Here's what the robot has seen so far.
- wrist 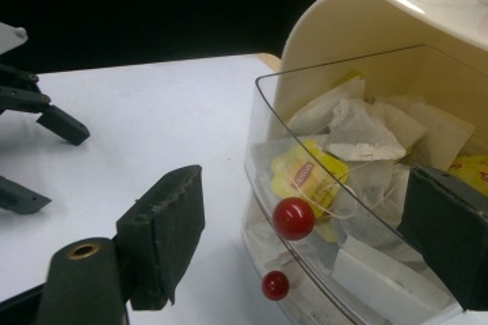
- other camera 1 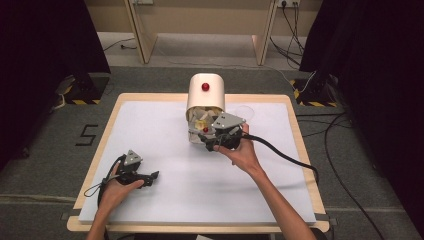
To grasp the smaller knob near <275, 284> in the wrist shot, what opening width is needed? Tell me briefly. 16 mm, roughly.
